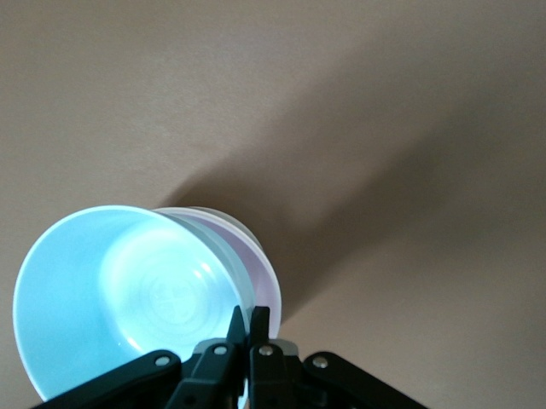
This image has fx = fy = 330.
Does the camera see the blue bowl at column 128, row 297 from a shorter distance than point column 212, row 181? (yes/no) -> Yes
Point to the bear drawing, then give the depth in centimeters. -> Not visible
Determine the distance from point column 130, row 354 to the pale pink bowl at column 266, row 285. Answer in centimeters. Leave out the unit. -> 9
